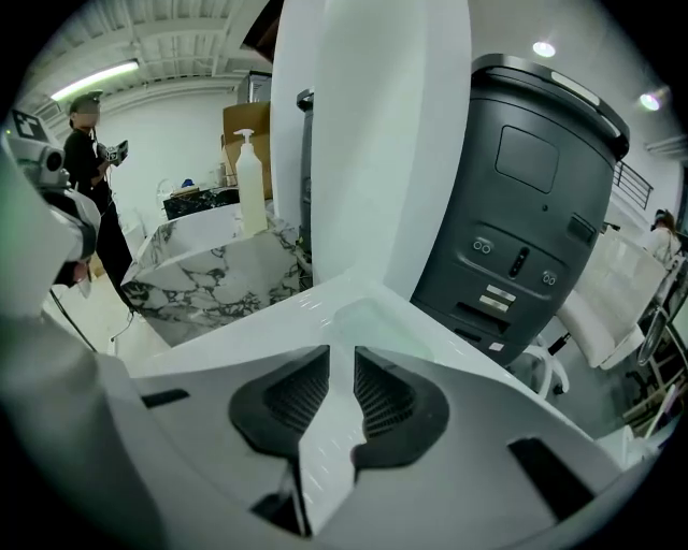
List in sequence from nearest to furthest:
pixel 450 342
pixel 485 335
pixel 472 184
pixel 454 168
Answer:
pixel 450 342
pixel 454 168
pixel 472 184
pixel 485 335

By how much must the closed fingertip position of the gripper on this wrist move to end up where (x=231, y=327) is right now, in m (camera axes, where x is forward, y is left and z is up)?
(0.071, 0.135, -0.021)

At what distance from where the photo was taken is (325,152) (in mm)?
248

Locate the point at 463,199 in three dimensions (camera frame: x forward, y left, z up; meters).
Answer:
(0.341, -0.311, 0.181)

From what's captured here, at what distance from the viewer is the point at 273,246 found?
1.390 ft

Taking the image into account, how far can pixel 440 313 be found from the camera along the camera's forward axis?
498mm

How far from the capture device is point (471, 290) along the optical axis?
0.41m

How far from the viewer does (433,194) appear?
249 mm

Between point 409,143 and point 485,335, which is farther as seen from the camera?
point 485,335

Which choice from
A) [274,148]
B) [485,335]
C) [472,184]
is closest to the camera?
[472,184]

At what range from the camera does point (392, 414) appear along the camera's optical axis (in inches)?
2.50

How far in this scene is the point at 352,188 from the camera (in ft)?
0.78

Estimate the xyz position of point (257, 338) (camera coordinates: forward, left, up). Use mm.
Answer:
(175, 104, -85)

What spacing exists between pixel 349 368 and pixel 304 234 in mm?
910

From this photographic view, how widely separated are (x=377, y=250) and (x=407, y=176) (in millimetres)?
114

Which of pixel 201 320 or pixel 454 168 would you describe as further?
pixel 201 320

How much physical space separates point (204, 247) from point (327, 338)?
13.94 inches

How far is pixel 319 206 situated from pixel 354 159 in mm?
126

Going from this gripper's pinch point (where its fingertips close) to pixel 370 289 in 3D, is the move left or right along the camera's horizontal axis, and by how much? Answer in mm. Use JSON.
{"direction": "right", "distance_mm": 51}

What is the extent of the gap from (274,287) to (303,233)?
56.6 centimetres

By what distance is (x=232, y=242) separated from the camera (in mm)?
339

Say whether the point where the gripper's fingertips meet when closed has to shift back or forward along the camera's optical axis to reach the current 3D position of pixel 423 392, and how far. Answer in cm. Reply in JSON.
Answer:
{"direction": "back", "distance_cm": 5.4}

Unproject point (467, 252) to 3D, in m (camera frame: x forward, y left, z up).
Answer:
(0.386, -0.346, 0.046)

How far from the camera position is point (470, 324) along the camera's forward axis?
1.484 ft

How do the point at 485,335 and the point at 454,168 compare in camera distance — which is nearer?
the point at 454,168

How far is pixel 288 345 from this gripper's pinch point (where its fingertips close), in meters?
0.10

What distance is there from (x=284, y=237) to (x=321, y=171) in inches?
8.89
